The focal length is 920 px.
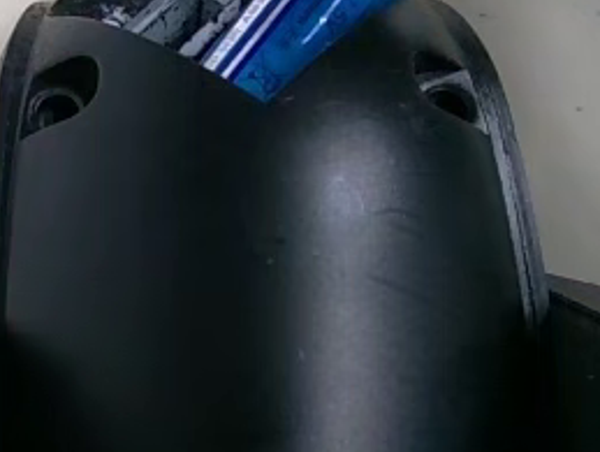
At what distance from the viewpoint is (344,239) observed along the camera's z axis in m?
0.09

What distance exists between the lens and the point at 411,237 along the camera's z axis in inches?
3.69

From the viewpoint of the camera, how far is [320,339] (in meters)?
0.09

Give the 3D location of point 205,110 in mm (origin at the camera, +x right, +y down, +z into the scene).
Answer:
(-10, -12, 93)

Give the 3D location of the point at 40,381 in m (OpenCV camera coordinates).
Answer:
(-0.024, 0.014, 0.081)

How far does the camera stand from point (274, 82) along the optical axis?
3.74 inches

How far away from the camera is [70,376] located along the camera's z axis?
0.265 ft

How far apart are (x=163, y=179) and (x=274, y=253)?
13 millimetres

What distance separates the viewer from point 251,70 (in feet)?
0.31

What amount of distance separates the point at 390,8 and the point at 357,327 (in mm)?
37

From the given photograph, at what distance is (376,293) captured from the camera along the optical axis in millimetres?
89

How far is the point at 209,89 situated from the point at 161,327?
2.6 cm

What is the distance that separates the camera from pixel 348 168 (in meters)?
0.09

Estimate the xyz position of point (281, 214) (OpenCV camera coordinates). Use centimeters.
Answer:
(-0.2, -0.1, 9.0)

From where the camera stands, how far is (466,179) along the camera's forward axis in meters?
0.10

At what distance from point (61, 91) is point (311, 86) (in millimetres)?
27

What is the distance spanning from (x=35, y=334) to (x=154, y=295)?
12 mm

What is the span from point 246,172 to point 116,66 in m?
0.02
